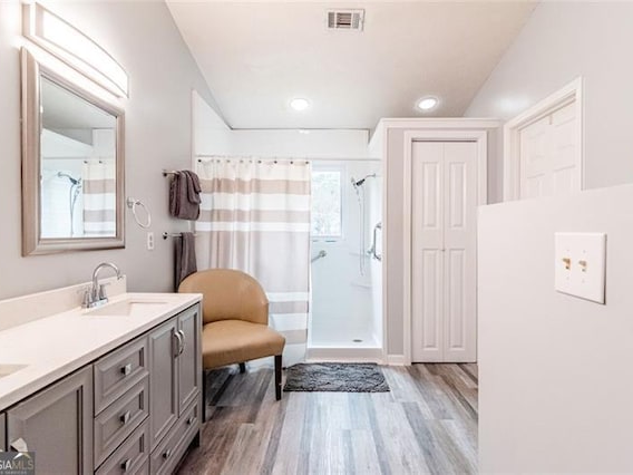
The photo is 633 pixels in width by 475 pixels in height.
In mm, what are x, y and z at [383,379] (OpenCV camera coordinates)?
(521, 1096, 2622)

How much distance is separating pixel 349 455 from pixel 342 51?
2.77m

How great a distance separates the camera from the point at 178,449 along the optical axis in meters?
1.56

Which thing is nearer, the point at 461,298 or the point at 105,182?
the point at 105,182

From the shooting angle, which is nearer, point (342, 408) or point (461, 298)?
point (342, 408)

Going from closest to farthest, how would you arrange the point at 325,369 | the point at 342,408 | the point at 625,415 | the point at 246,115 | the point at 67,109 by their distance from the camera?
the point at 625,415 < the point at 67,109 < the point at 342,408 < the point at 325,369 < the point at 246,115

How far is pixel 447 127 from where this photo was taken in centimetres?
287

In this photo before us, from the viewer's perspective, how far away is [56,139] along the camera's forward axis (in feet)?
4.62

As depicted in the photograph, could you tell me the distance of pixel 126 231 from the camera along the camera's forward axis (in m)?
1.90

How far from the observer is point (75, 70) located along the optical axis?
4.91ft

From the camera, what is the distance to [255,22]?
2.46 meters

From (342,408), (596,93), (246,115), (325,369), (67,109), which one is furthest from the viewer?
(246,115)

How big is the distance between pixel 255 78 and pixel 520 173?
2.36 m

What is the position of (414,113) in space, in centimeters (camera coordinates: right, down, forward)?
(100, -127, 346)

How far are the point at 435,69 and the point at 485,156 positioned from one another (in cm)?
87

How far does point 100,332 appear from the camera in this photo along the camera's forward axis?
1.16 meters

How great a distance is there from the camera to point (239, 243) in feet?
9.35

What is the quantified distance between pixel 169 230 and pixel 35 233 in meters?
1.15

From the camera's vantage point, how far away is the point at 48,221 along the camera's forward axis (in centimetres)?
137

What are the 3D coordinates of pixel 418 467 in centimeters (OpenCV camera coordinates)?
(50, 113, 167)

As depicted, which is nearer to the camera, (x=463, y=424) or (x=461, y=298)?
(x=463, y=424)

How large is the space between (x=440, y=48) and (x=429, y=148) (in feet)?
2.54

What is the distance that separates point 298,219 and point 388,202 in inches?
31.1
